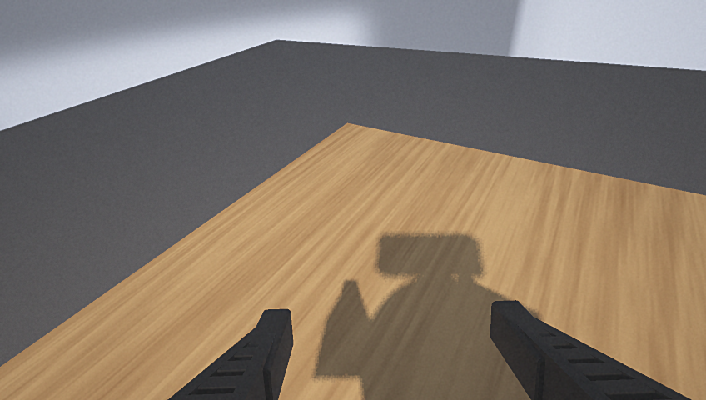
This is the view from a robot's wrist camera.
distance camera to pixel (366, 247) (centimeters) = 27
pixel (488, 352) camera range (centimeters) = 19
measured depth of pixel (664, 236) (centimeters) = 25
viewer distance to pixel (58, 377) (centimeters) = 20
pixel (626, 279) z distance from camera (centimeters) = 22
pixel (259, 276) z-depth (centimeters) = 25
